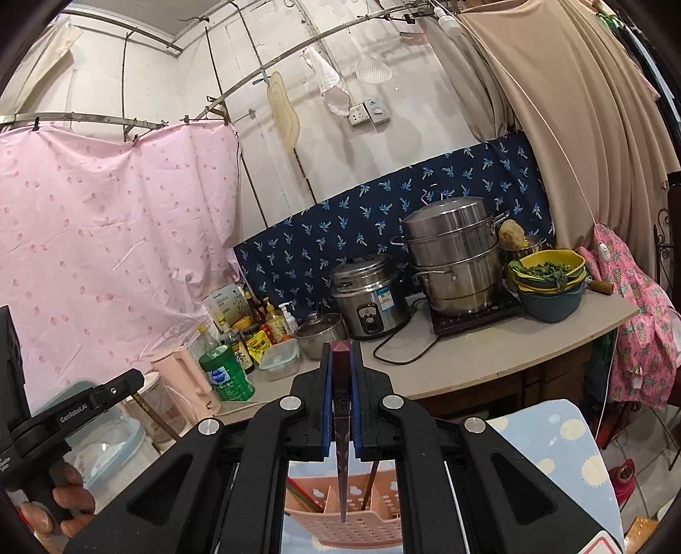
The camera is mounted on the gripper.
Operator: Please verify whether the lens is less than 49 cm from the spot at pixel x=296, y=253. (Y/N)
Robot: N
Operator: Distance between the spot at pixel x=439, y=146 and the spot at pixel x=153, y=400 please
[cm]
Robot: My estimate is 138.5 cm.
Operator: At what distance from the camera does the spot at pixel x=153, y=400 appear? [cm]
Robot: The camera is 51.2 cm from the spot at pixel x=153, y=400.
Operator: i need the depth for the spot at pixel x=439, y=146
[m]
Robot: 0.988 m, roughly.
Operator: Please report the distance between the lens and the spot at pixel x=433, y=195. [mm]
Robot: Its depth is about 956 mm.
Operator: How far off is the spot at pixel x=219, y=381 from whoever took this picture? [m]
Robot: Roughly 0.734 m from the viewpoint.
